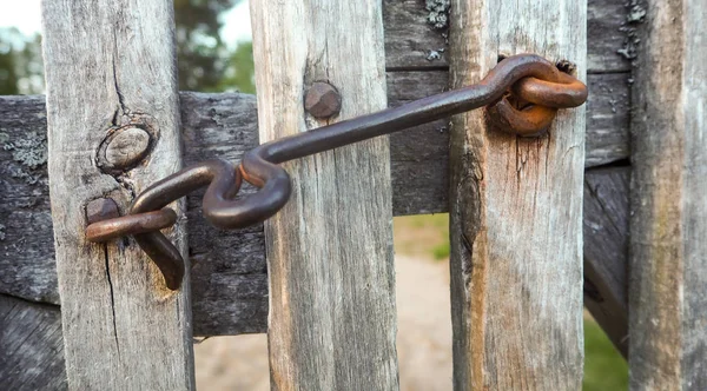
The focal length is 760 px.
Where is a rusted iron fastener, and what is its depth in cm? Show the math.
Position in the image: (501, 93)
Edge pixels: (91, 238), (568, 75)
Size in pixels = √((568 - 91)² + (238 - 75)²) = 504 px
True size ≈ 23.6 cm
Depth = focal length · true size / size in pixels = 760 · 23.6 / 504 = 35.6 cm
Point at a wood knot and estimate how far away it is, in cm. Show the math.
Position in the image: (124, 148)
Edge pixels: (98, 163), (150, 134)
Size in pixels = √((150 - 98)² + (163 - 134)²) = 60 px
True size ≈ 2.9 cm
Depth = focal length · true size / size in pixels = 760 · 2.9 / 60 = 36.7 cm
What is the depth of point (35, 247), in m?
0.402
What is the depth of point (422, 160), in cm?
41.6
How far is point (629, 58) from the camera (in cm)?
44.0
